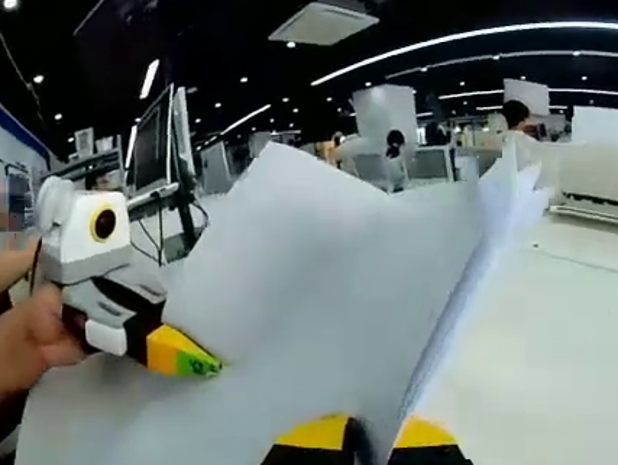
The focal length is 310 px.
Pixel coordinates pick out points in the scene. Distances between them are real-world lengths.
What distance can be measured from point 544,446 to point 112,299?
0.927ft

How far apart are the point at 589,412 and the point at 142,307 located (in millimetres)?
293

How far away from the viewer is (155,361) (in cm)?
16.0

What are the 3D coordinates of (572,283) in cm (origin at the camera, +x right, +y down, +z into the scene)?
(25.4, 4.0, 21.3)

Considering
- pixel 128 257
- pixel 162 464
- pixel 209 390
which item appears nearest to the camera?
pixel 162 464

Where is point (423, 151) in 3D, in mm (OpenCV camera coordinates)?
(939, -717, 2408)

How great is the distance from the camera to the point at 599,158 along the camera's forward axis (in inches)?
14.67

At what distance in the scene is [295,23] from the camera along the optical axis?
8.876 ft

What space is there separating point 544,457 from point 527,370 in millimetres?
67

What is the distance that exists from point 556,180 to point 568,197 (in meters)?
0.05

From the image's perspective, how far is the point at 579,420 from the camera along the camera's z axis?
0.08 meters

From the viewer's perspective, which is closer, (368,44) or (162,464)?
(162,464)

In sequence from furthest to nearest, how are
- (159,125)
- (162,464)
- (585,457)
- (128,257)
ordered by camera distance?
(159,125) > (128,257) > (162,464) > (585,457)

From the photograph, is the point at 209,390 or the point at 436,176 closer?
the point at 209,390

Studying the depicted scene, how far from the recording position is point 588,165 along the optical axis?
0.40m

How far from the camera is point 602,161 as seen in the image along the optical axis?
370 mm

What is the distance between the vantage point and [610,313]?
151 mm

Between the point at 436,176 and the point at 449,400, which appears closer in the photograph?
the point at 449,400

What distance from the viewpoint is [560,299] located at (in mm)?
195

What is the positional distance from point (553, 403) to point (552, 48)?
549.6 centimetres

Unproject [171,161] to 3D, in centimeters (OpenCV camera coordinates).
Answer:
(-31.8, -16.9, 63.9)

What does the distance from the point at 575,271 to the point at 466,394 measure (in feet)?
0.75

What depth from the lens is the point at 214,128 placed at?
521.9 cm
